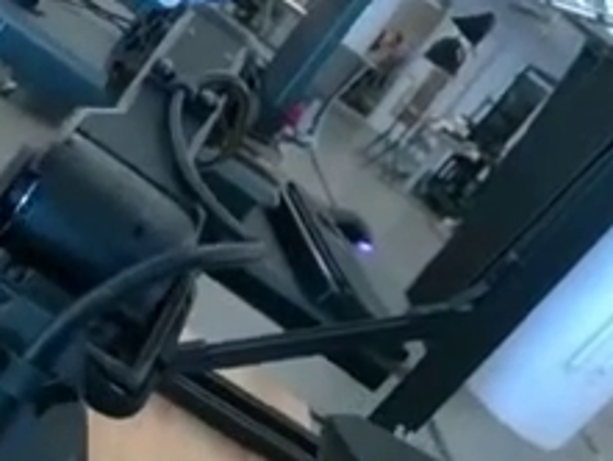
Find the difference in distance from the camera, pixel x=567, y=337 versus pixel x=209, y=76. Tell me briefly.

347.7 centimetres farther.

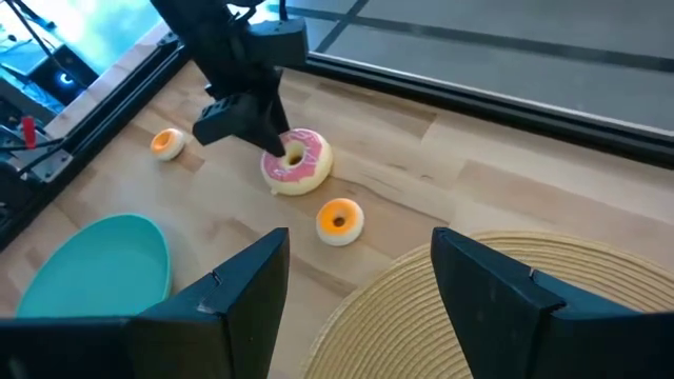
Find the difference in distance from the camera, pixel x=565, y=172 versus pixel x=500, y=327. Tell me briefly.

24.6 centimetres farther.

